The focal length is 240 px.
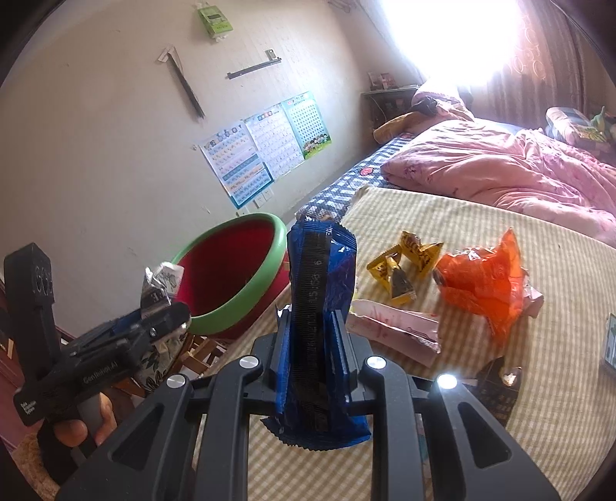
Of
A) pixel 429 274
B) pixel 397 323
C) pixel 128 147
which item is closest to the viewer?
pixel 397 323

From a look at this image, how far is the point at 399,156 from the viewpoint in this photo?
954mm

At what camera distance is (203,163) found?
4.692 feet

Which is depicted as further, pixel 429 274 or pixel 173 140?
pixel 173 140

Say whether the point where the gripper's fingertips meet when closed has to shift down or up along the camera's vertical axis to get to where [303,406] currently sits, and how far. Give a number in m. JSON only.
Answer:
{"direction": "down", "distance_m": 0.032}

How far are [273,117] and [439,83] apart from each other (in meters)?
1.670

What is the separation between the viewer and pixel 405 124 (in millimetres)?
1436

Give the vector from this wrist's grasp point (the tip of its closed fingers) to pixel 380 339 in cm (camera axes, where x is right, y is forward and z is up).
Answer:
(6.8, 8.2, -3.9)

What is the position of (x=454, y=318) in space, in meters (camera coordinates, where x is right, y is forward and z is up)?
(0.158, 0.217, -0.062)

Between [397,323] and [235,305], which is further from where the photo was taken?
[235,305]

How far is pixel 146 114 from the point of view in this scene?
3.359 feet

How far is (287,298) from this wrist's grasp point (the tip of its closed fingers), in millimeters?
195

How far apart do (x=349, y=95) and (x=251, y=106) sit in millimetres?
1233

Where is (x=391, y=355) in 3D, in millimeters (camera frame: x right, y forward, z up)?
(85, 218, -96)

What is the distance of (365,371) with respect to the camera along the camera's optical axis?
0.240 ft

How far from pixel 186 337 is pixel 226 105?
5.011 feet

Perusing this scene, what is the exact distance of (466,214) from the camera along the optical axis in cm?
31.1

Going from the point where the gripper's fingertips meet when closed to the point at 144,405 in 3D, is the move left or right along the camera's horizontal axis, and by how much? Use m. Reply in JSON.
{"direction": "left", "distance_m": 0.052}

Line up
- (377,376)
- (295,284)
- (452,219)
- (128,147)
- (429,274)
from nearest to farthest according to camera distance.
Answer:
(377,376)
(295,284)
(429,274)
(452,219)
(128,147)

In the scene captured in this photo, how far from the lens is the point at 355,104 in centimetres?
221.1

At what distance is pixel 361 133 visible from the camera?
94.46 inches

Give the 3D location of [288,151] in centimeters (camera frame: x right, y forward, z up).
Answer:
(-17.1, 186.8, 92.6)

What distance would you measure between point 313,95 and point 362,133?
2.702ft

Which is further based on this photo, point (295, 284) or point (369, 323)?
point (369, 323)

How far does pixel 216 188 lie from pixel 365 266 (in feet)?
5.052

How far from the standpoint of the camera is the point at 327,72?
5.981ft

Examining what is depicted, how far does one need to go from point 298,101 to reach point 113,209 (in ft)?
5.596
